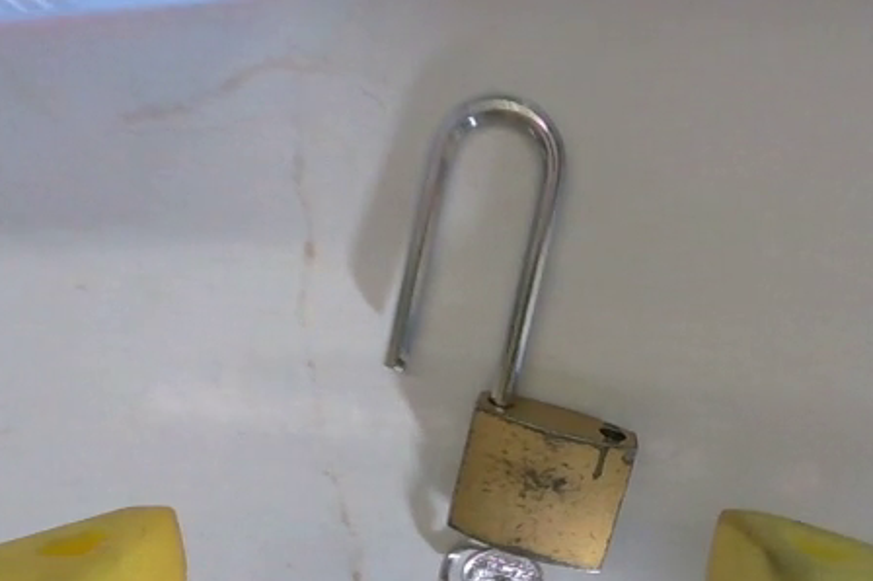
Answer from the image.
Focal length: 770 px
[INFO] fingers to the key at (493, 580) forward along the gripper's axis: 43 millimetres
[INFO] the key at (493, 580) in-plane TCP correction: right: 10 millimetres, then down: 55 millimetres
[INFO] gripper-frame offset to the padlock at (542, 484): right: 17 millimetres, then down: 23 millimetres, then forward: 37 millimetres
